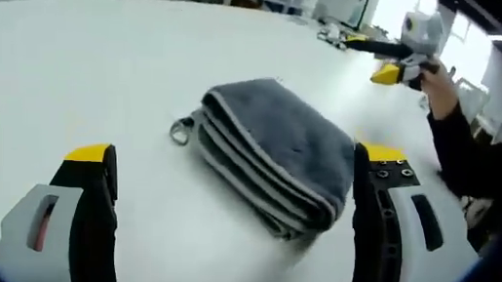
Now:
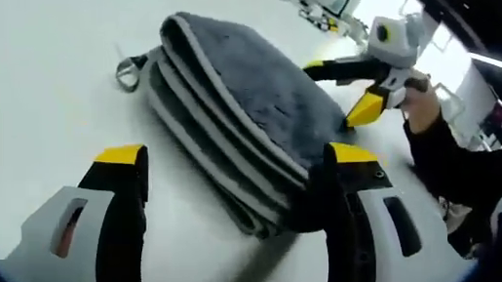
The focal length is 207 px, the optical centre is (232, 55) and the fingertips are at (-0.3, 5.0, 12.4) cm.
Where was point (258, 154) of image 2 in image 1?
[281, 184]
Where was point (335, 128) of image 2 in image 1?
[344, 155]
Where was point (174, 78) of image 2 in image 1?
[217, 135]
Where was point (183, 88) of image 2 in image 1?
[224, 142]
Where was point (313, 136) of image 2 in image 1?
[323, 164]
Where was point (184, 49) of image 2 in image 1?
[222, 115]
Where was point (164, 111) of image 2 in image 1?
[211, 158]
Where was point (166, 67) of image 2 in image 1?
[209, 128]
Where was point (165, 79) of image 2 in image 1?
[210, 137]
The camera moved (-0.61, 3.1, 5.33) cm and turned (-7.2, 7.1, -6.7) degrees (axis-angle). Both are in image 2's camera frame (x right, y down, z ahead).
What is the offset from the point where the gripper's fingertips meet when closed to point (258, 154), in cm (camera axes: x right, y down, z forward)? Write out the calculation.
Same point in image 1: (281, 184)
Lens distortion: too large to triangulate
Depth by eye ≈ 10.7 cm
Right of the camera ≈ 1.5 cm
Down from the camera ≈ 5.6 cm
From the fingertips = (right, down, depth) - fingertips = (1.5, 5.6, 10.7) - (-0.3, 5.0, 12.4) = (1.8, 0.6, -1.7) cm
Would closing now pinch that exact spot? yes
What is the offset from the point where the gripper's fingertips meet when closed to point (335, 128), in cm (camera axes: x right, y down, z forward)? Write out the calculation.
Same point in image 1: (344, 155)
Lens distortion: too large to triangulate
Depth by eye ≈ 16.8 cm
Right of the camera ≈ 9.7 cm
Down from the camera ≈ 6.8 cm
From the fingertips = (right, down, depth) - fingertips = (9.7, 6.8, 16.8) - (-0.3, 5.0, 12.4) = (10.0, 1.8, 4.4) cm
Would closing now pinch that exact spot? no
